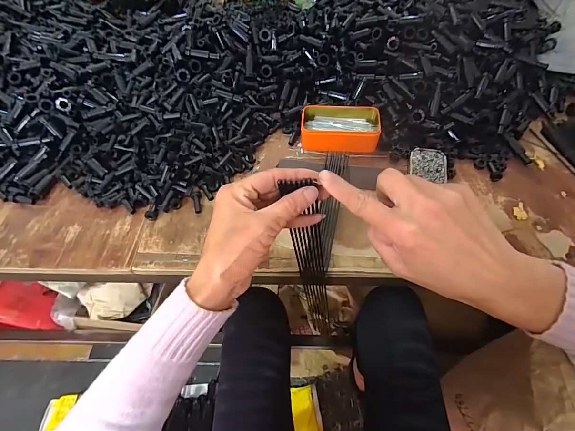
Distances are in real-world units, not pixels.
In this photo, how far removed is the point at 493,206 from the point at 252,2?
0.71 m

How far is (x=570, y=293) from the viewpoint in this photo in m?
0.21

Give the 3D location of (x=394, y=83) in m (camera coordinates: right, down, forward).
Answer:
(0.207, -0.256, 0.601)

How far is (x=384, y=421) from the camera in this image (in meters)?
0.52

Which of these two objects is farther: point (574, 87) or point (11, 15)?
point (11, 15)

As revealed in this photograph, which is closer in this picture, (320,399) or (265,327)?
(265,327)

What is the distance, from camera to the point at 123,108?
1.913 ft

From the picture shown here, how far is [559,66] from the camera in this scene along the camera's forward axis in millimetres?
622

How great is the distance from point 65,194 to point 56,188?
0.068 ft

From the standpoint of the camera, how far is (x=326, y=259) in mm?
476

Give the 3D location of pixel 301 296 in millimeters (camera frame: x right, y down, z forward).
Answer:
(52, 287, 1123)

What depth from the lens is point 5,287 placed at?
2.670 feet

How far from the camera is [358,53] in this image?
0.61 m

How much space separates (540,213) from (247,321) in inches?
19.65

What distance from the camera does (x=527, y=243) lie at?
1.521ft

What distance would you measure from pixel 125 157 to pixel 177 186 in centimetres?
11.5

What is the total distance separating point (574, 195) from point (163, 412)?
645mm

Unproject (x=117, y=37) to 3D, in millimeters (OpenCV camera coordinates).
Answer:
(-362, -381, 676)

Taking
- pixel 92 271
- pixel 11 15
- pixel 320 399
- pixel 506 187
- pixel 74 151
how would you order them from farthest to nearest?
pixel 320 399, pixel 11 15, pixel 74 151, pixel 506 187, pixel 92 271

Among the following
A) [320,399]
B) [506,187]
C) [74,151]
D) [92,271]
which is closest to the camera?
[92,271]

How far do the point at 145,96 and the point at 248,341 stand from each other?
0.46m

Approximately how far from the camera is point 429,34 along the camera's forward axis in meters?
0.60

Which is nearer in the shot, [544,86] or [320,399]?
[544,86]
